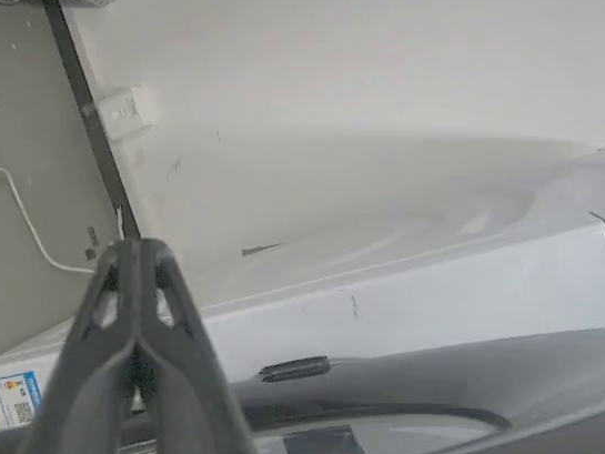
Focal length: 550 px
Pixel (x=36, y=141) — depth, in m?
~0.986 meters
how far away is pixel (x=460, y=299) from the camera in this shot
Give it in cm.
~58.8 centimeters
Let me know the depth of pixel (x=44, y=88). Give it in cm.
~107.2 centimeters
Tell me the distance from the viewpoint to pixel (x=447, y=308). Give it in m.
~0.596 meters
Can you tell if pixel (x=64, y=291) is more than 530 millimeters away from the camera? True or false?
true
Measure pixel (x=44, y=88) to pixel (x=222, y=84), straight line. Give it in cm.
~38.9 centimeters
